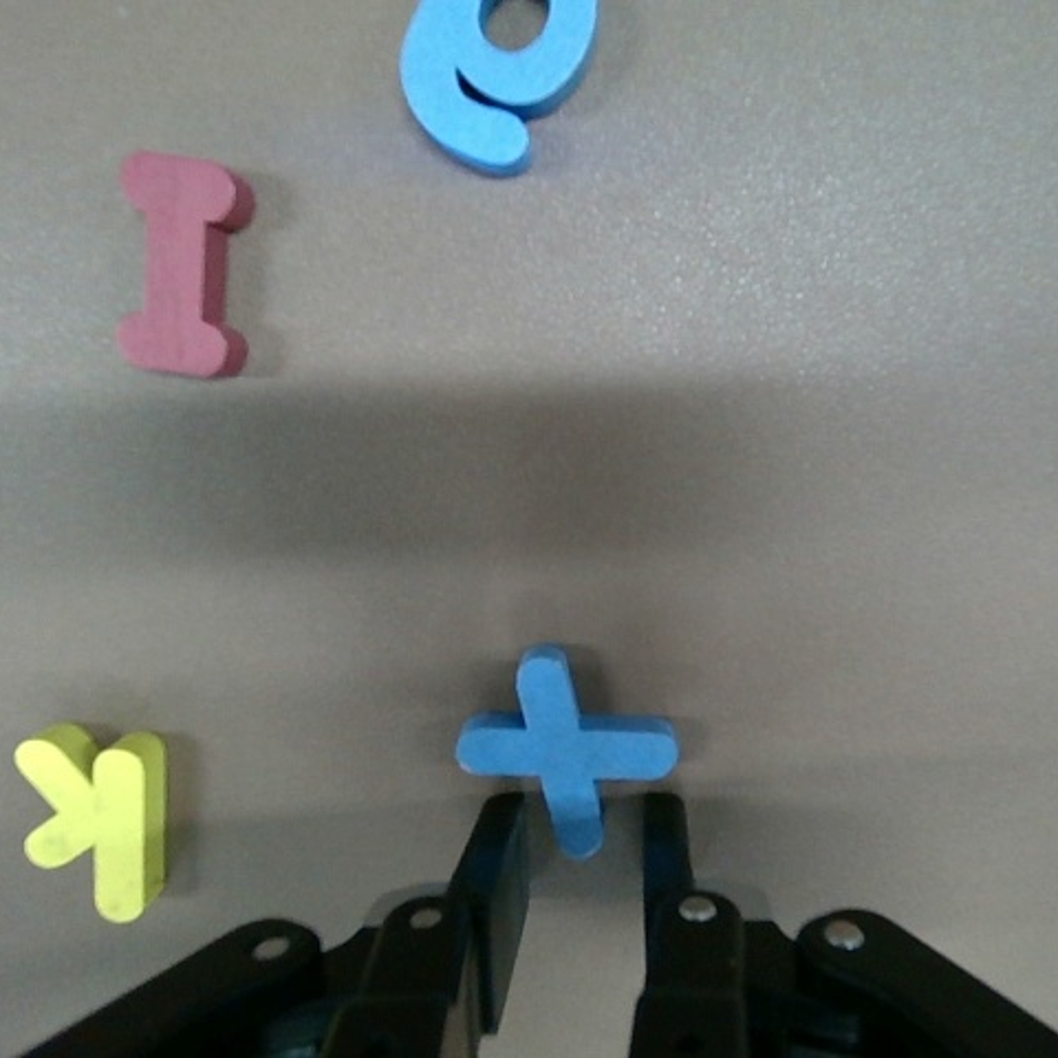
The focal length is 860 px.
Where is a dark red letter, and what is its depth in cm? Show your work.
Pixel: (186, 294)
Edge pixels: (183, 375), (189, 157)
Size in the image = sqrt((189 - 183)^2 + (375 - 157)^2) = 218 px
Real size: about 3.2 cm
Distance = focal length * real size / size in the image = 860 * 3.2 / 218 = 12.6 cm
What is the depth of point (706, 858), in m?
0.159
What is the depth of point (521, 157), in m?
0.126
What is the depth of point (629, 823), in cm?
15.7
